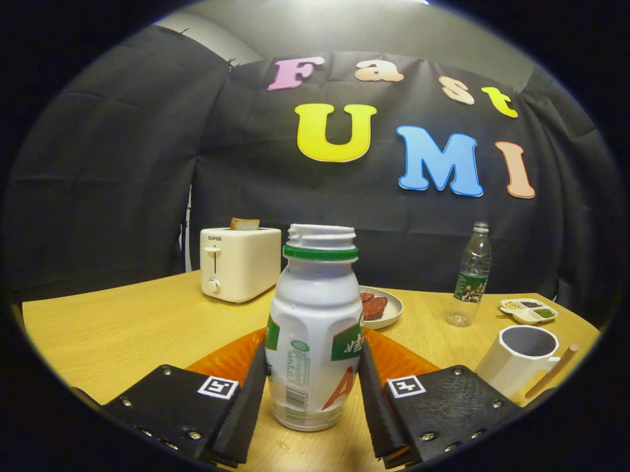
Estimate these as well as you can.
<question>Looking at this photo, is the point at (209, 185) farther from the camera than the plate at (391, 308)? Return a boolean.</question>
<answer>true</answer>
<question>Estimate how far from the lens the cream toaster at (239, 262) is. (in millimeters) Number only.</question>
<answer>359</answer>
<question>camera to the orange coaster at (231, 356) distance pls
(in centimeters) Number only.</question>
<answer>9.0</answer>
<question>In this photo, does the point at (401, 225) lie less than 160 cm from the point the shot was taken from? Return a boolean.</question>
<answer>true</answer>
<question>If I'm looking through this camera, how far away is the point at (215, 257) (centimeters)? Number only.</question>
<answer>35.7</answer>
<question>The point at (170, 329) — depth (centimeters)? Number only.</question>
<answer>22.2</answer>
